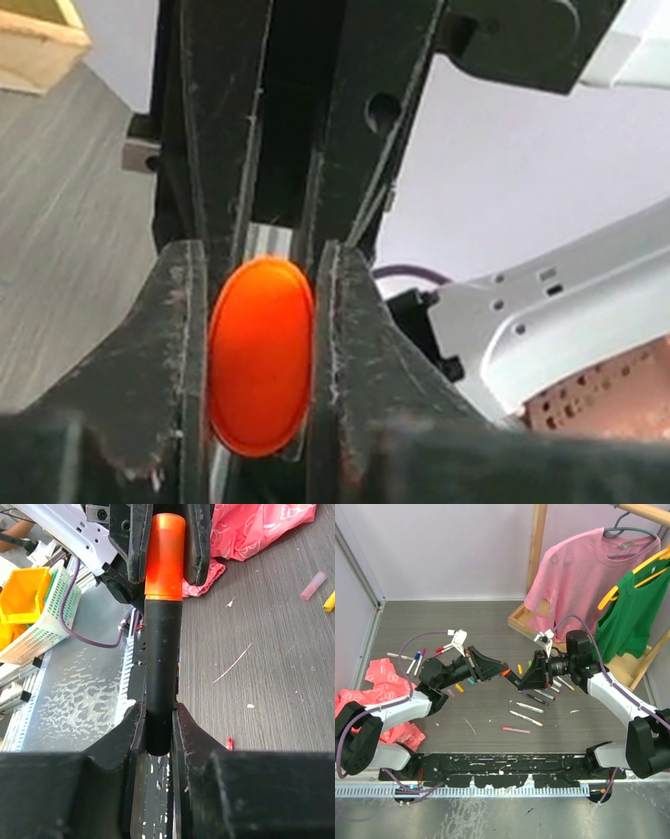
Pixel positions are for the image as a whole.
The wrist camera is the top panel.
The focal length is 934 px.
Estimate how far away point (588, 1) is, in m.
0.310
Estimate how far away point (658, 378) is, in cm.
72.9
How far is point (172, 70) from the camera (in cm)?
23.6
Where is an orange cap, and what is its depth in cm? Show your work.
Pixel: (267, 357)
Endpoints: (255, 458), (262, 255)
Apparent span = sqrt((262 - 255)**2 + (458 - 255)**2) = 203 px
Actual span ~ 2.7 cm
Depth = focal length * actual span / apparent span = 934 * 2.7 / 203 = 12.4 cm
